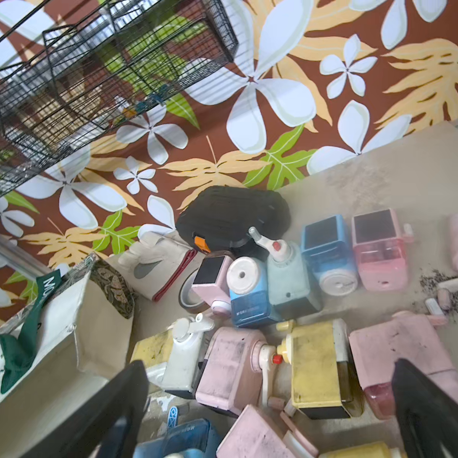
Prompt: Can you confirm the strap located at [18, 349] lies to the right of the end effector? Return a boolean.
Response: false

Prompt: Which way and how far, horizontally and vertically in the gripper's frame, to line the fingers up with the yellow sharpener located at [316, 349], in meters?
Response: 0.049 meters right / 0.139 meters down

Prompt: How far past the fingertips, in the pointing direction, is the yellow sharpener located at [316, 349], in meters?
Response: approx. 0.127 meters

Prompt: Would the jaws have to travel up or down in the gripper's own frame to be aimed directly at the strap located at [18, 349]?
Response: down

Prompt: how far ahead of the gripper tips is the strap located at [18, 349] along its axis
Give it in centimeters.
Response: approx. 16.2 centimeters

